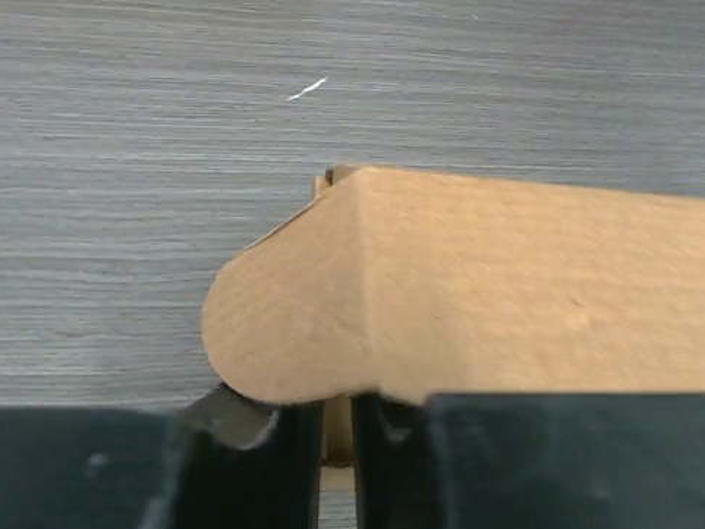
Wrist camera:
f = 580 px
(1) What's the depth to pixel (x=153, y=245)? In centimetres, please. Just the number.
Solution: 22.4
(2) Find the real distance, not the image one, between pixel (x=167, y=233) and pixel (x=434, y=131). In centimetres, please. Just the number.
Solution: 13.1
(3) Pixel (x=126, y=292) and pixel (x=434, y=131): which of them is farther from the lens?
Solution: pixel (x=434, y=131)
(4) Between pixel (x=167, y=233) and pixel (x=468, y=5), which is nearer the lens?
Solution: pixel (x=167, y=233)
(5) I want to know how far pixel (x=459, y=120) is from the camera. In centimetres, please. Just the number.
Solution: 27.7
